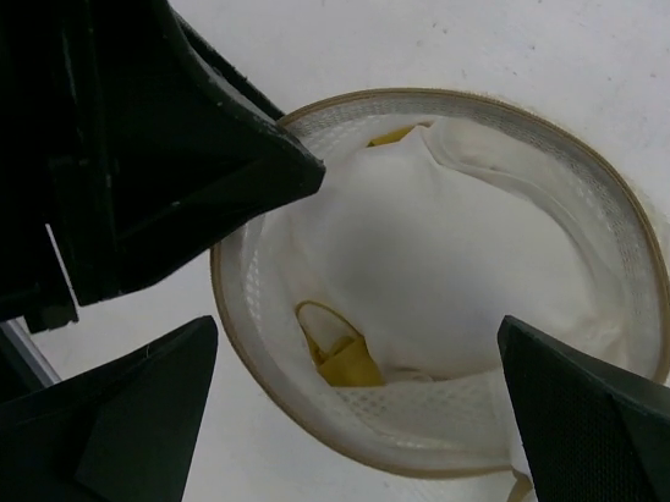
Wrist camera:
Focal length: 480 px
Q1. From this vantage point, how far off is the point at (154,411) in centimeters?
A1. About 10.7 centimeters from the camera.

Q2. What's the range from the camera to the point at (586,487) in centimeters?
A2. Its depth is about 9.0 centimeters.

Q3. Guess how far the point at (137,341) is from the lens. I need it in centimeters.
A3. 33.2 centimeters from the camera.

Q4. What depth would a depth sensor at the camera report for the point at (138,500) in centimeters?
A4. 9.9 centimeters, roughly.

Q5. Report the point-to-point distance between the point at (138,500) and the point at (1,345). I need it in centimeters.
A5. The distance is about 32.9 centimeters.

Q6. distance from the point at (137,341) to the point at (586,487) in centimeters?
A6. Roughly 30.4 centimeters.

